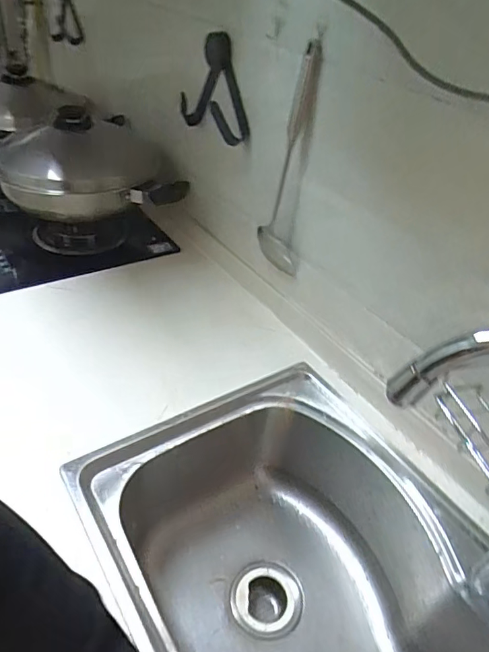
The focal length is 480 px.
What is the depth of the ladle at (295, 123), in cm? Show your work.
Edges: (311, 39), (285, 273)
Real size: about 39.0 cm
Apparent size = sqrt((311 - 285)^2 + (273 - 39)^2) = 235 px
Depth = focal length * real size / apparent size = 480 * 39.0 / 235 = 79.7 cm
